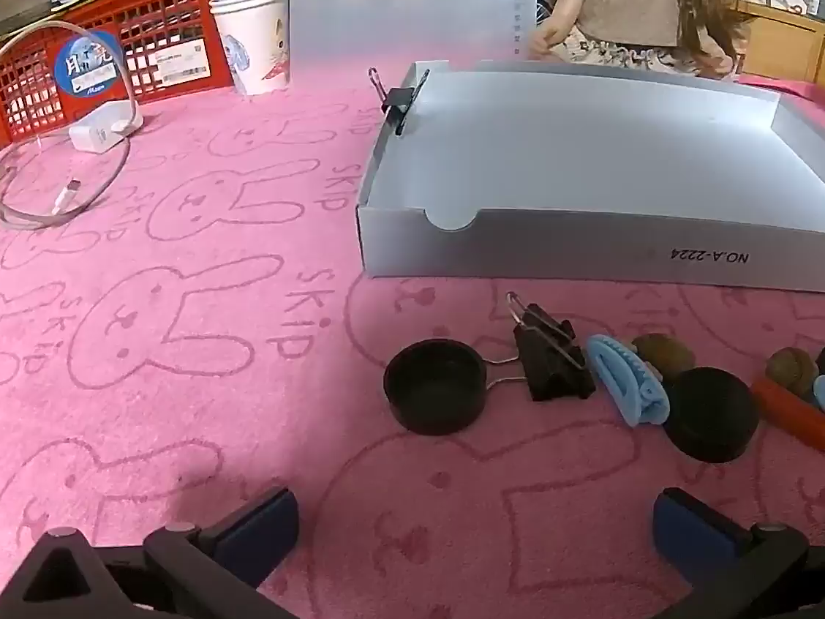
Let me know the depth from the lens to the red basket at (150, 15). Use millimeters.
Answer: Somewhere near 395mm.
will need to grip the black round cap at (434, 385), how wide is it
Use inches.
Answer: Around 1.3in, I'd say.
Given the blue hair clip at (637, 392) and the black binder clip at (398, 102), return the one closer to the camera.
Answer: The blue hair clip, it seems.
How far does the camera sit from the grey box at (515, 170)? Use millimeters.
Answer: It's about 294mm away.
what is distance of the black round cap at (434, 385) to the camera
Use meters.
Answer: 0.180m or so.
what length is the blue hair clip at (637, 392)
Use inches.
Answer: Best guess, 1.4in.
